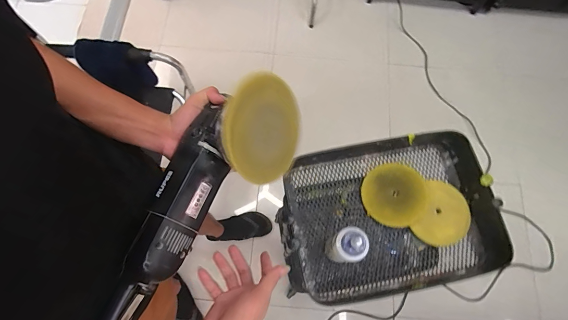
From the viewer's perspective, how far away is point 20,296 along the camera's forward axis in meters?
0.362

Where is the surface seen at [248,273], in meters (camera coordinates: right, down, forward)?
(-0.058, 0.185, 0.519)

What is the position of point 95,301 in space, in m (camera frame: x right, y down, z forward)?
(-0.230, 0.172, 0.389)

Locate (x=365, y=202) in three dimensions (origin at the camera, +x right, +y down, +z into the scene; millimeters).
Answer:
(185, 98, 731)

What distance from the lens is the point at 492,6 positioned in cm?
176.5

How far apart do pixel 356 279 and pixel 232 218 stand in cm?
82.4

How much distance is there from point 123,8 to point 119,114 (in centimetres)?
193.7

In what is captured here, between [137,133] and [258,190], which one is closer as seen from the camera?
[137,133]

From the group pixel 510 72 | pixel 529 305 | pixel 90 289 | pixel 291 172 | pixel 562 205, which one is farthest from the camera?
pixel 510 72

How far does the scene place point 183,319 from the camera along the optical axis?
1258mm

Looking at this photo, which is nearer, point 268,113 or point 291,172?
point 268,113

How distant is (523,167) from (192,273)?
1641 millimetres

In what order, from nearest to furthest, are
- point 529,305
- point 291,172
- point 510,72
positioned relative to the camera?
point 291,172, point 529,305, point 510,72

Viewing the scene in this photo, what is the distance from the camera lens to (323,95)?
1.879 m

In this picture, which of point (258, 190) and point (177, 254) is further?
point (258, 190)

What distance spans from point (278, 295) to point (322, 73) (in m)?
1.202

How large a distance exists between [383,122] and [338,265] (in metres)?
1.229

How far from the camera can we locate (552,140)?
5.222ft

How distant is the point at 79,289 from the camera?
0.389 m

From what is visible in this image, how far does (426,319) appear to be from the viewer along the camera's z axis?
1330 millimetres

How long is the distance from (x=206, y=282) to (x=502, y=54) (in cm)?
196.6

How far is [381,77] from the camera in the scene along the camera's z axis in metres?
1.750

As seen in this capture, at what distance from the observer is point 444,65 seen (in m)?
1.732
